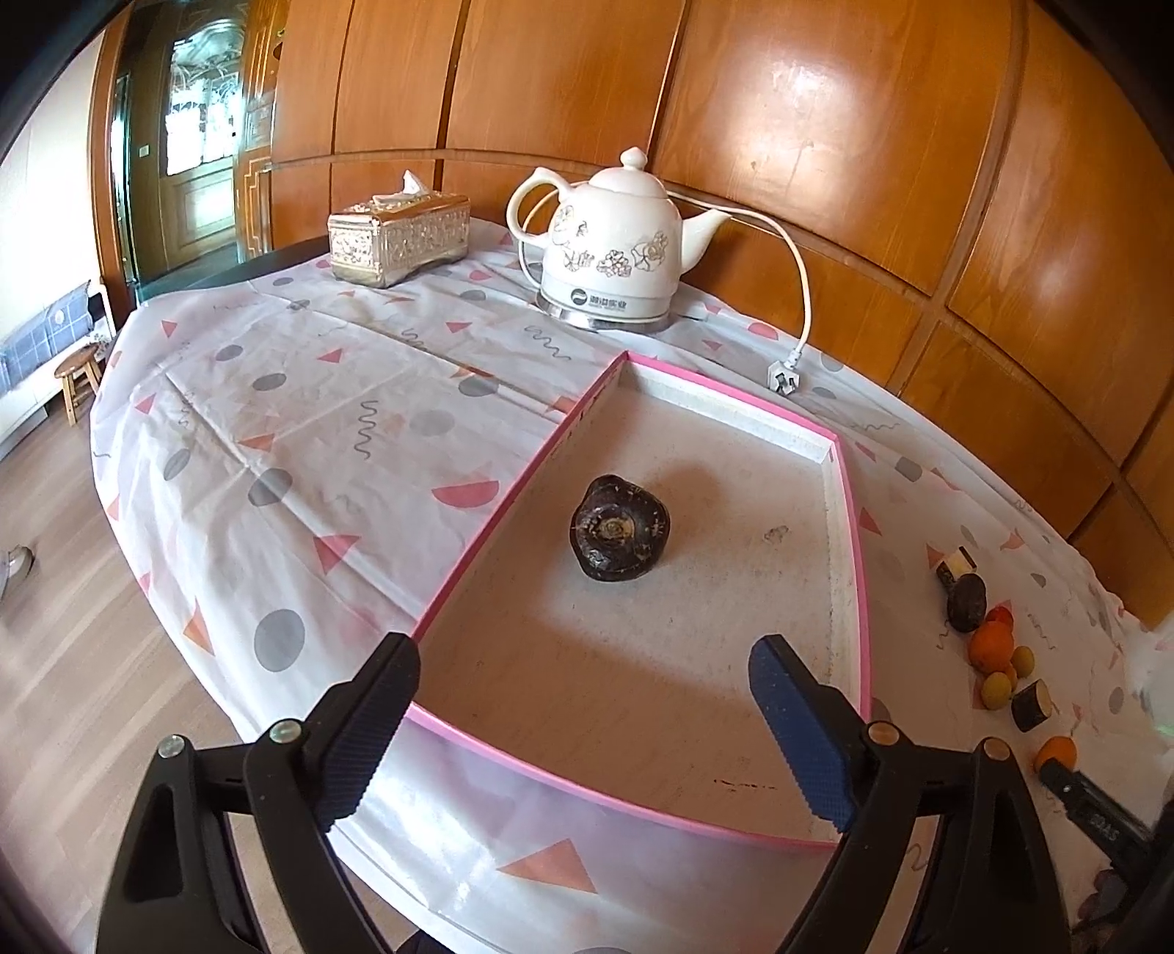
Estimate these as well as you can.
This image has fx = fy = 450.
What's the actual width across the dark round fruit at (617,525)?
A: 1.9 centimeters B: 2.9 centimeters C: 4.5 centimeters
C
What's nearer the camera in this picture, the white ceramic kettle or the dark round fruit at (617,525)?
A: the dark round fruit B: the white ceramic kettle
A
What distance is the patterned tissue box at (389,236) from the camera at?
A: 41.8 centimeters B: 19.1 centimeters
A
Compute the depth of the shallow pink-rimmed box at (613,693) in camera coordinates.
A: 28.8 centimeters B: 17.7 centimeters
B
